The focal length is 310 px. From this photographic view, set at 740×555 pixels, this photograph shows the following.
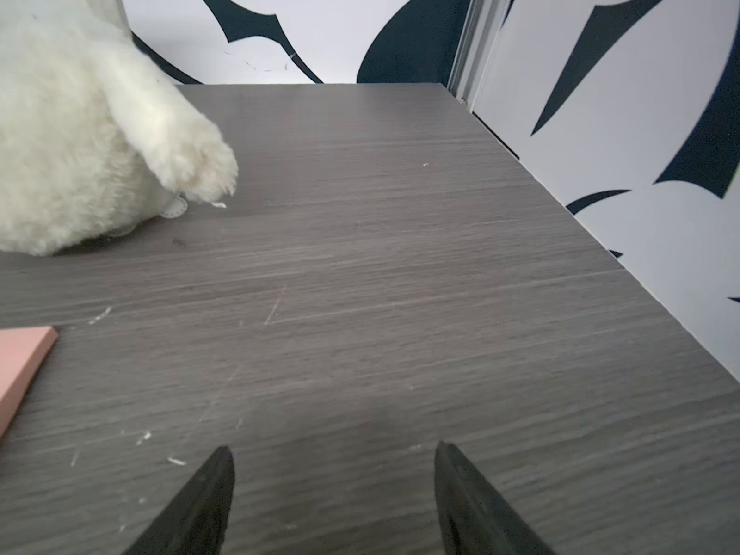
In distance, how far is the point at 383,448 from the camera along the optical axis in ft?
0.46

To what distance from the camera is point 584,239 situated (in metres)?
0.27

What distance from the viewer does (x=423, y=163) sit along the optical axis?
1.036 ft

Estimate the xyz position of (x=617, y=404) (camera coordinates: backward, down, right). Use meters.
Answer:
(-0.173, 0.062, 0.127)

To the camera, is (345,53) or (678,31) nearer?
(678,31)

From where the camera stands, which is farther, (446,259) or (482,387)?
(446,259)

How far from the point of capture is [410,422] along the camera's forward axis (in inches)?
5.83

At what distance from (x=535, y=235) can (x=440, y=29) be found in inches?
13.27

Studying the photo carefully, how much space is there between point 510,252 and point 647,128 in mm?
176

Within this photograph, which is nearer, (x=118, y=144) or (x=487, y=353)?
(x=118, y=144)

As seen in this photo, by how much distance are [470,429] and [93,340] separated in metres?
0.19

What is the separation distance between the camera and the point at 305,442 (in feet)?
0.44

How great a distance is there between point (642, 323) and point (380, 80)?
16.21 inches

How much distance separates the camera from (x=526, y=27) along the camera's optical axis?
40.6cm

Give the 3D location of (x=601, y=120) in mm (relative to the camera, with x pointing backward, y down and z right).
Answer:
(-329, -143, 225)

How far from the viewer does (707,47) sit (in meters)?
0.25

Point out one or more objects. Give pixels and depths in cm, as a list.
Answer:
- white plush toy (33, 143): 11.9 cm

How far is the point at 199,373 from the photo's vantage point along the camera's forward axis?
0.15 m
